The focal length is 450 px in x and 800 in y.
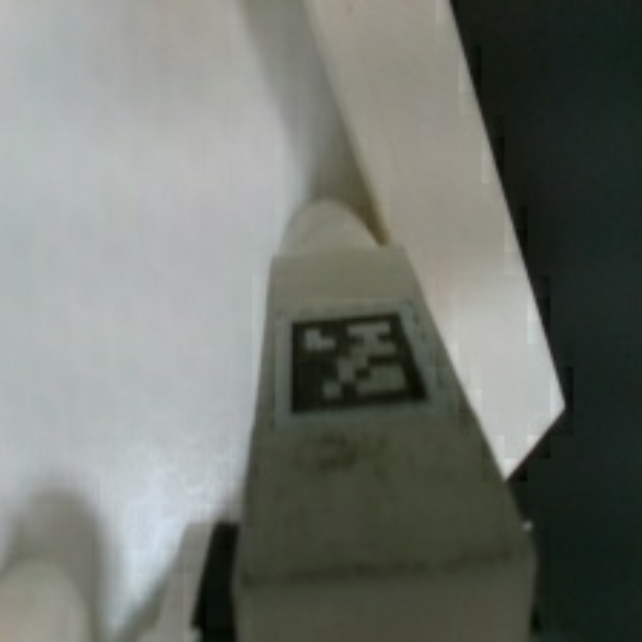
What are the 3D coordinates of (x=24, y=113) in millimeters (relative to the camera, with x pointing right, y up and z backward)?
(-84, 32, -126)

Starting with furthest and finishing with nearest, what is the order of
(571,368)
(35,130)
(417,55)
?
(571,368)
(35,130)
(417,55)

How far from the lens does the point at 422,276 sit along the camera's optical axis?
11.5 centimetres

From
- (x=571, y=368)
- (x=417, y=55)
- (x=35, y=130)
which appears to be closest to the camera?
(x=417, y=55)

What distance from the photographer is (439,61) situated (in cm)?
10.7

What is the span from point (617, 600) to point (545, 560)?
3.2 centimetres

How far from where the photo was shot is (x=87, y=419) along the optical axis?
14.0 centimetres

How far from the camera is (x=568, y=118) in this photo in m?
0.140

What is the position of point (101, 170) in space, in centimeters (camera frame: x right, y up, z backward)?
(-6.4, 2.3, -13.0)

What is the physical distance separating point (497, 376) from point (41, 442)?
0.135 meters

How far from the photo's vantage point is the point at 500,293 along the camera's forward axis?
0.384 feet

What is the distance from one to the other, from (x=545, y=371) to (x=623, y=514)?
0.070 meters

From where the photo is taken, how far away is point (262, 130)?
0.430ft

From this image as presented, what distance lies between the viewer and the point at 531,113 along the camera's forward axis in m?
0.139

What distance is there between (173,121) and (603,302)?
0.458ft

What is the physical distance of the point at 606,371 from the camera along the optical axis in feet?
0.504

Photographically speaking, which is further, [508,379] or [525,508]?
[525,508]

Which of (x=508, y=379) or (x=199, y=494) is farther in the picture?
(x=199, y=494)

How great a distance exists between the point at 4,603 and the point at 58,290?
0.053 metres

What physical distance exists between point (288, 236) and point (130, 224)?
0.046 meters

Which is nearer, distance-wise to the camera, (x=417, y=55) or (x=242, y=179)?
(x=417, y=55)

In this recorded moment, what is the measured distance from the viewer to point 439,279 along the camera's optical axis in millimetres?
115

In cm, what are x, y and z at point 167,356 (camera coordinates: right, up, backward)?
(-4.8, -0.7, -13.9)
